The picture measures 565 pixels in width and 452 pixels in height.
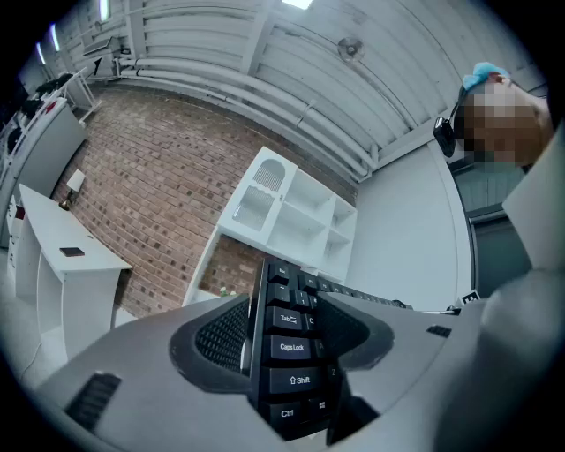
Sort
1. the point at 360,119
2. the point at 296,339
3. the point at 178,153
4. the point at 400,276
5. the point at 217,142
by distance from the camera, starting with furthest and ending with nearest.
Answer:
the point at 360,119 > the point at 217,142 > the point at 178,153 > the point at 400,276 > the point at 296,339

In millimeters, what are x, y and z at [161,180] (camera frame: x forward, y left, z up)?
(839, 996, 382)

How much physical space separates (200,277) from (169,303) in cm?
35.3

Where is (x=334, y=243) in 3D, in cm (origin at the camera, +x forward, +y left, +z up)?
(123.4, -50.2, -15.9)

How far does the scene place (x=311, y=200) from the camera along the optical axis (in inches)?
49.42

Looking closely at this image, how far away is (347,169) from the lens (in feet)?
4.834

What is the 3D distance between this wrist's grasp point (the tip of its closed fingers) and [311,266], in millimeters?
830

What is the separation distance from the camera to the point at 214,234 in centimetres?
68.4

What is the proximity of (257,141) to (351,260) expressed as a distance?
5.377 feet

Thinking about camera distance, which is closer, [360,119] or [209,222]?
[209,222]

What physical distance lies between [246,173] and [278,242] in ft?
1.860

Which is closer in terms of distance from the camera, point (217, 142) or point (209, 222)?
point (209, 222)

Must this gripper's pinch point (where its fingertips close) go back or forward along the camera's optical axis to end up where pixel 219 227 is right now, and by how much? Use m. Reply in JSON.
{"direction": "forward", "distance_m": 0.595}

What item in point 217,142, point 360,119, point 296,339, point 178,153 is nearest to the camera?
point 296,339

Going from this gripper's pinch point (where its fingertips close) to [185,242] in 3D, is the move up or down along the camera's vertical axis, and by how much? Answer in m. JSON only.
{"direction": "down", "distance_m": 0.061}

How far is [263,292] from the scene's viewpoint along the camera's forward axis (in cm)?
9.7

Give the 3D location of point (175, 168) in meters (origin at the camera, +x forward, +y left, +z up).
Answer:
(0.901, 0.911, 0.501)

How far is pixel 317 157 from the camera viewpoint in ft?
5.113

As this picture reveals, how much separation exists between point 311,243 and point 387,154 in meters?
1.438

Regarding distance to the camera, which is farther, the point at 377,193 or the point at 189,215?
the point at 377,193

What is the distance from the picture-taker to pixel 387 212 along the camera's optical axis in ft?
3.816

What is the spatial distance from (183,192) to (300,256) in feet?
3.622

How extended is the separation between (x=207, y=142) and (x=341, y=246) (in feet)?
5.236

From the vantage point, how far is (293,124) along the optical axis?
4.077 feet

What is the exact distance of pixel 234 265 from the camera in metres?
0.960

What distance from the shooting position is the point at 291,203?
1169mm

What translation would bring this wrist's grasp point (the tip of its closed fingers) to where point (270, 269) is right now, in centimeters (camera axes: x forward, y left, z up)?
(0.0, 1.8, 1.7)
